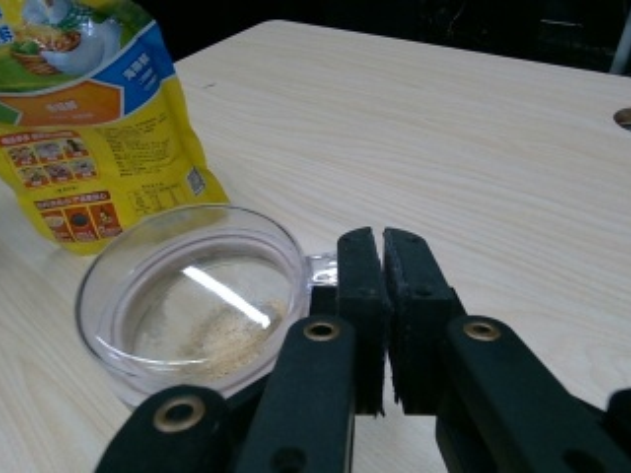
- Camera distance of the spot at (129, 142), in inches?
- 11.0 in
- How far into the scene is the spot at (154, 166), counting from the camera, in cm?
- 29.2 cm
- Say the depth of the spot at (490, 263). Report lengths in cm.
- 27.0 cm
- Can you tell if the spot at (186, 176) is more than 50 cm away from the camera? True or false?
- False
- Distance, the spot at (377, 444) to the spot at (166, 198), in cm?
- 21.4 cm
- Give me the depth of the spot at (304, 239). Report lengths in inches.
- 12.2 in
